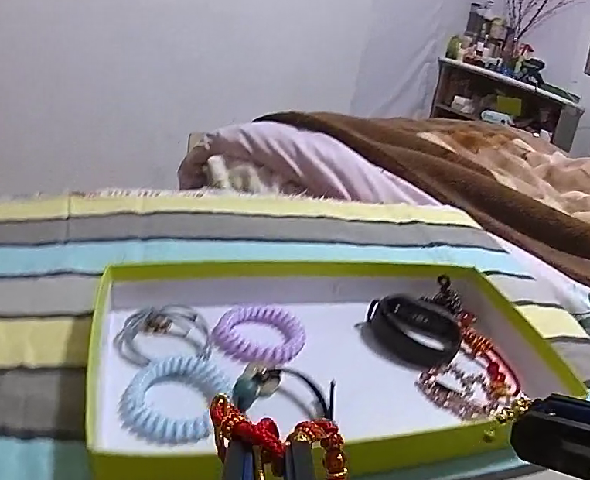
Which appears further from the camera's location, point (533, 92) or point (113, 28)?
point (533, 92)

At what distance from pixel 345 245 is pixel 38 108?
105.3 centimetres

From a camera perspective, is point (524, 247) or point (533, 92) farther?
point (533, 92)

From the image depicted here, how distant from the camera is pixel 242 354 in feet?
0.880

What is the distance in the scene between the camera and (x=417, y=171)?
75.8cm

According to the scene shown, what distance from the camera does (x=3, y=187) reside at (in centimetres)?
111.4

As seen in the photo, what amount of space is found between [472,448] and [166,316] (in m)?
0.195

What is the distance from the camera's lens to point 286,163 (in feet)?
2.403

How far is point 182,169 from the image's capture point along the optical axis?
2.785 ft

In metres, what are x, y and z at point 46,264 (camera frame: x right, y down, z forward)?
(-0.192, 0.013, 0.335)

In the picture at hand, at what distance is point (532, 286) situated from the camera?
431 millimetres

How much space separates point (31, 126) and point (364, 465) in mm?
1242

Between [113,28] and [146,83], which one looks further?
[146,83]

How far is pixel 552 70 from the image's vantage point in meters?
2.308

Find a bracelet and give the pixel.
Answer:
[317,438]

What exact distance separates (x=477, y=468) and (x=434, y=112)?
8.260 ft

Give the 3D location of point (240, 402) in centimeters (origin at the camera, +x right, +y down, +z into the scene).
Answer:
(-2.8, 8.2, 23.1)

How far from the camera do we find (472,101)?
245.3 cm
